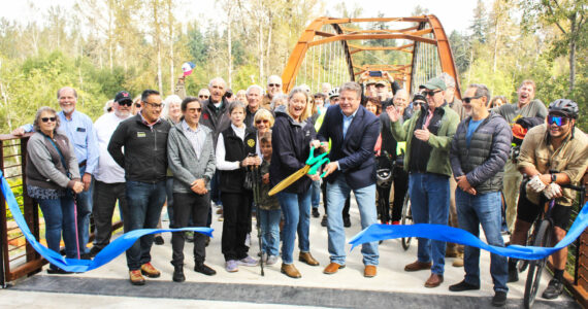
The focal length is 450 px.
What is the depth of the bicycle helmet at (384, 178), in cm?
546.9
